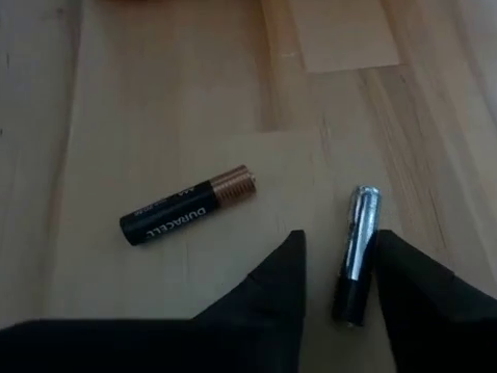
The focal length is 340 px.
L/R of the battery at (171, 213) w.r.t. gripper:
left
